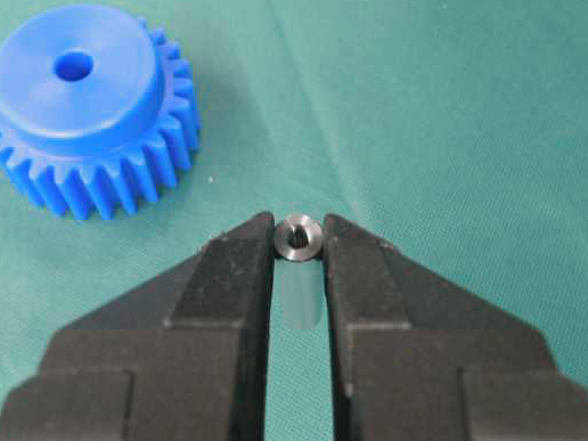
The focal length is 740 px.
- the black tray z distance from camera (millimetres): Black tray not found.
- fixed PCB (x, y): Can't see any fixed PCB.
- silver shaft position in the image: <300, 237>
